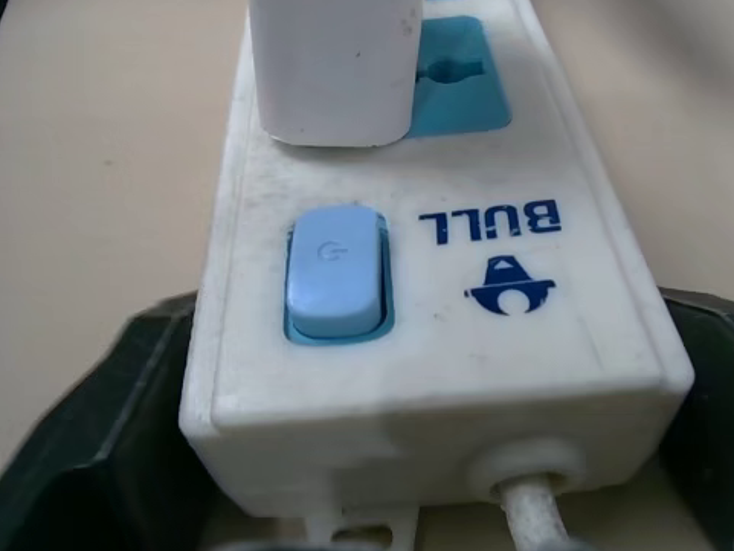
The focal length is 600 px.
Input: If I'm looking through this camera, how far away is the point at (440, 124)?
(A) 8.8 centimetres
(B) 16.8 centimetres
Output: A
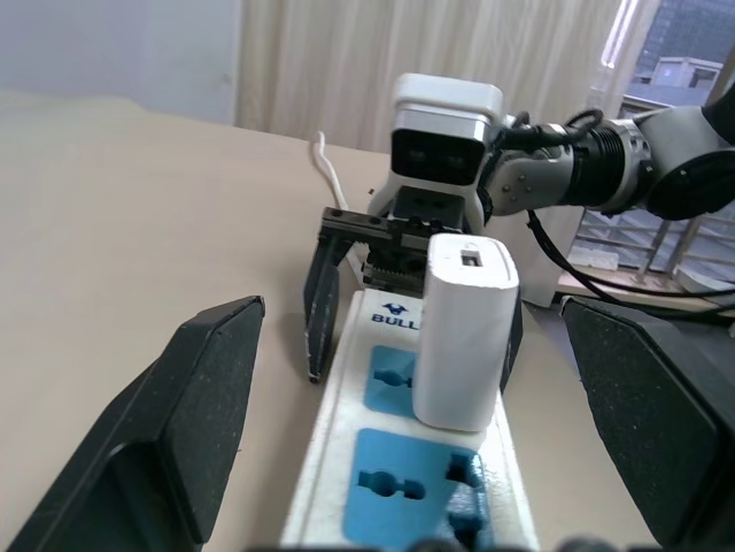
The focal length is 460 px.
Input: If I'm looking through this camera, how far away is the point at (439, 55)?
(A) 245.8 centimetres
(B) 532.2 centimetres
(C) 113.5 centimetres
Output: C
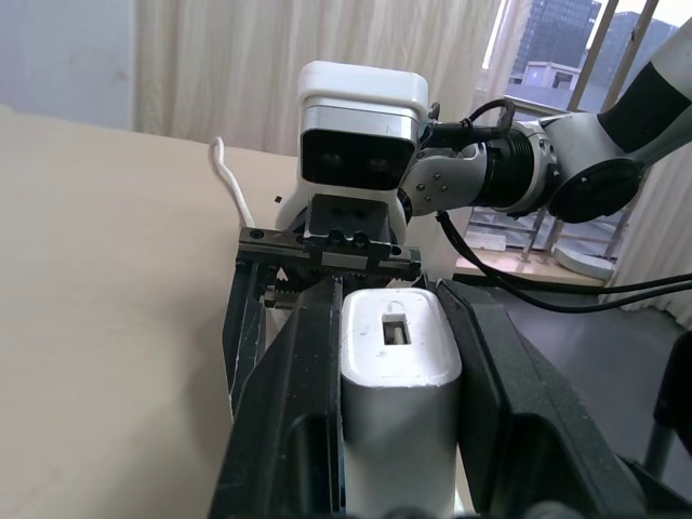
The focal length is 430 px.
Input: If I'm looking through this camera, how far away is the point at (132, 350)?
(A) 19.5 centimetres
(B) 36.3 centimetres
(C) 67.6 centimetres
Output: A
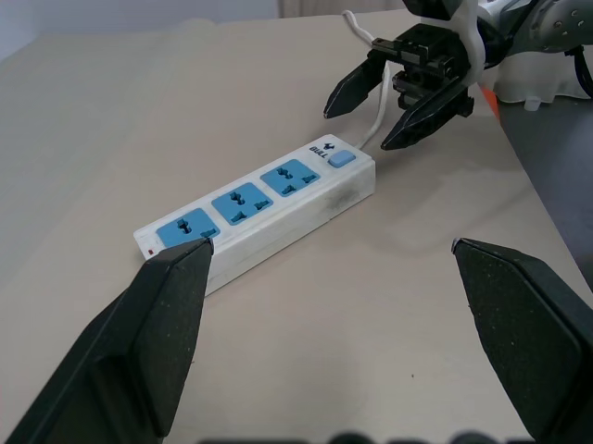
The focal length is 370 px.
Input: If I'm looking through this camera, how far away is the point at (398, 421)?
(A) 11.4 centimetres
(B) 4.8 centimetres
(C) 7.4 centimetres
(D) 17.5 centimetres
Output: D
